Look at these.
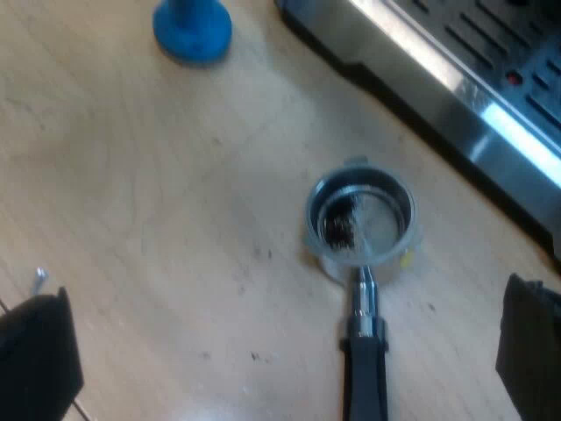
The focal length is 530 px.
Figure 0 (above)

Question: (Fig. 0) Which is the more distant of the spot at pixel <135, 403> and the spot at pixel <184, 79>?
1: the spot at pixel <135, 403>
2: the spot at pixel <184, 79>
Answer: 2

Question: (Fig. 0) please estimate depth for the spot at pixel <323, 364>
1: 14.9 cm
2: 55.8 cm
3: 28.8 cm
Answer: 3

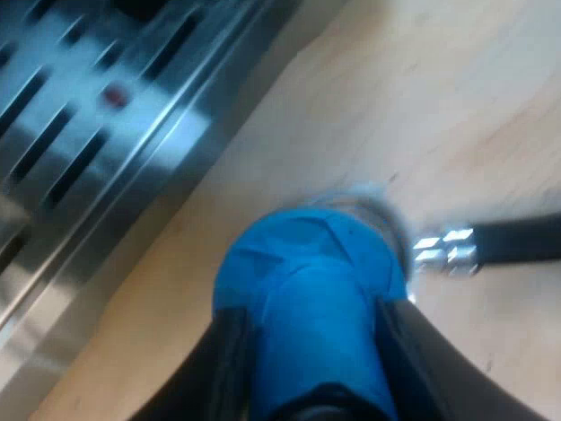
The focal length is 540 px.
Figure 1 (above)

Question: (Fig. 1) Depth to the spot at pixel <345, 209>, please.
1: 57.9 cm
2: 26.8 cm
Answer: 2

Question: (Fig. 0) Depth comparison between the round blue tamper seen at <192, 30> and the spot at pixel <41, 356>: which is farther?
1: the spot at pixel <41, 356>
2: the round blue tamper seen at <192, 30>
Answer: 2

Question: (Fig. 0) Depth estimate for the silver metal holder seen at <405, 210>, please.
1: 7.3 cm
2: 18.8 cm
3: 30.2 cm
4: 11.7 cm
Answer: 3

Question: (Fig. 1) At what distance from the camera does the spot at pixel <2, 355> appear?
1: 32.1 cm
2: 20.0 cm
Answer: 2

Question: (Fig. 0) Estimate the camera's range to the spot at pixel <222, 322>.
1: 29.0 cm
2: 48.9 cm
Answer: 1

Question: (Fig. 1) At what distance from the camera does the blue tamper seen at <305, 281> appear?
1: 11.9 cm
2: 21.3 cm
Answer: 1

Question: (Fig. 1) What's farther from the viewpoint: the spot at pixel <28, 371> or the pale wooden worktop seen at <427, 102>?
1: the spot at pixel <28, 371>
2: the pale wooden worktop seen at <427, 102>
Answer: 2

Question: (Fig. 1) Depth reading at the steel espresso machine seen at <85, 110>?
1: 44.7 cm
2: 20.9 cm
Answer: 2

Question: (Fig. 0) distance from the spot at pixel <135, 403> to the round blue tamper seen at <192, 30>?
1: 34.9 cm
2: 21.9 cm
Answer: 2

